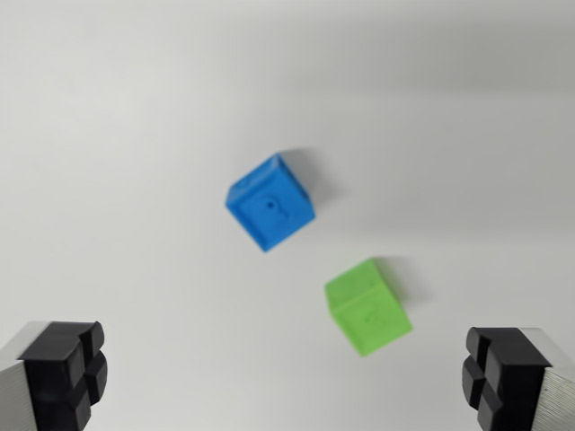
the plain white table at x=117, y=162 distance from lens (meters) = 0.397
the green cube at x=368, y=308 breadth (meters) = 0.055
the blue cube at x=269, y=202 → the plain white table length (meters) = 0.143
